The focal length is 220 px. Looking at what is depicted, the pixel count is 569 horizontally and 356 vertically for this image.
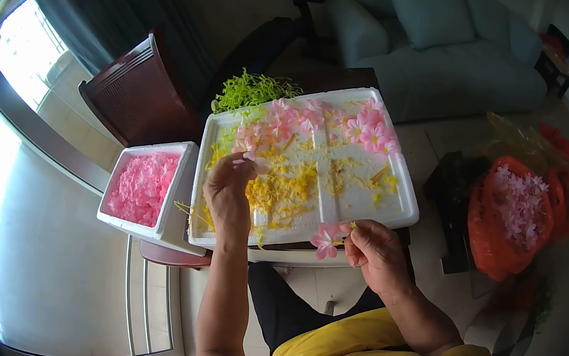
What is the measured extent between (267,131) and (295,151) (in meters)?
0.076

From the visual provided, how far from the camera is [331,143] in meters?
0.409

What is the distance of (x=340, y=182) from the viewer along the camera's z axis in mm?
372

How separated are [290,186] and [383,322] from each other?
0.351 m

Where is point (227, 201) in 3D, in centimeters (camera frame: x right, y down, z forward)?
(-7.0, 2.8, 26.6)

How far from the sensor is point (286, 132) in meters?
0.439

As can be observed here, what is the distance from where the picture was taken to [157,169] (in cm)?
62.4

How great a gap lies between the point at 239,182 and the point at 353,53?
1155 mm

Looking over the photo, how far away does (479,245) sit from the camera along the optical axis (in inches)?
16.45

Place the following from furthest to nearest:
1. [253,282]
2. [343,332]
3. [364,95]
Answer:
[253,282] → [364,95] → [343,332]

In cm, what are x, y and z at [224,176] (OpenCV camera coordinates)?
(-7.9, -0.1, 28.2)

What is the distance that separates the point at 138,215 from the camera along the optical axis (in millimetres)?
612

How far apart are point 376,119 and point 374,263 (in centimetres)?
26.9

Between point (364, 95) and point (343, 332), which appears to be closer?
point (343, 332)

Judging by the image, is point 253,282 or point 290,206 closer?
point 290,206

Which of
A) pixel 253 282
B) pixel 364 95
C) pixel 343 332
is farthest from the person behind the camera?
pixel 253 282

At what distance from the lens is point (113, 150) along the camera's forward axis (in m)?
1.915

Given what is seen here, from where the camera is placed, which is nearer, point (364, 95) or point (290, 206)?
point (290, 206)

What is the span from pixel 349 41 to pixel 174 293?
1.743 m

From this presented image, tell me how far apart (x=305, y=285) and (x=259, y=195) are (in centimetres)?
78.7

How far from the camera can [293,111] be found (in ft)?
1.420

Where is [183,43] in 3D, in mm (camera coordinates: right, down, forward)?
(-610, -786, 1030)

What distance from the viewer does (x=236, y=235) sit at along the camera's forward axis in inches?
10.79
